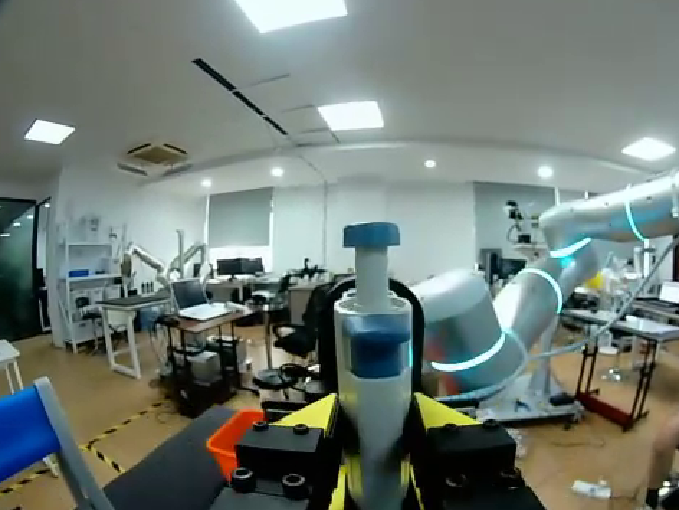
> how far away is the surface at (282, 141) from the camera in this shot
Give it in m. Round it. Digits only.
3.74
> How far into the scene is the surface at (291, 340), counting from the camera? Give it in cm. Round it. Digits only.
219
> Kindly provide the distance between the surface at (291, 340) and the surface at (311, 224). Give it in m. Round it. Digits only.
3.53
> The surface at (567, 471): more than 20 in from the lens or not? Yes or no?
yes
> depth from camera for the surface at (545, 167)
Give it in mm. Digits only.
3589
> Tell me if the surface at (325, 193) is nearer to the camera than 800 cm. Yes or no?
yes
